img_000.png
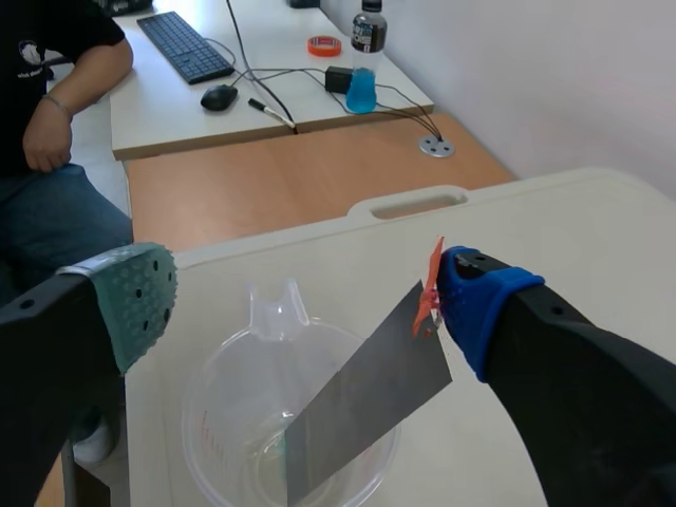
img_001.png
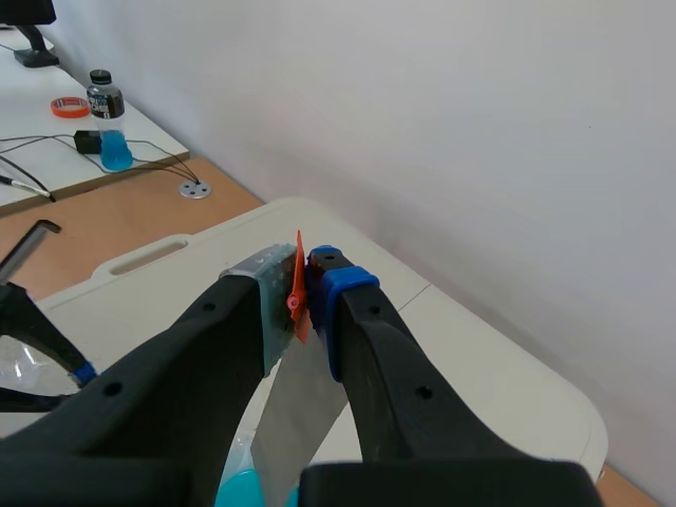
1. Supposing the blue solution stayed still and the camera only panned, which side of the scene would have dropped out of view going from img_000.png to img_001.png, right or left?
Left.
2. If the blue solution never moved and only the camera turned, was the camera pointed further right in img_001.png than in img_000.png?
Yes.
